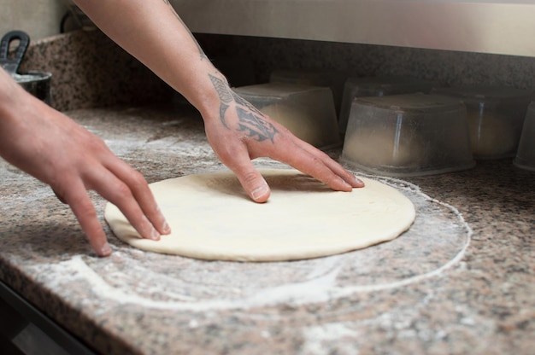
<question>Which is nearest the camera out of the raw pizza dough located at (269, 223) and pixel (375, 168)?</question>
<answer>Looks like the raw pizza dough located at (269, 223).</answer>
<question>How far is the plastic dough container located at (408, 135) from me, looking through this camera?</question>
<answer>I'd estimate 1.047 metres.</answer>
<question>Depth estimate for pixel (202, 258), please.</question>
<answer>0.801 metres, roughly.</answer>
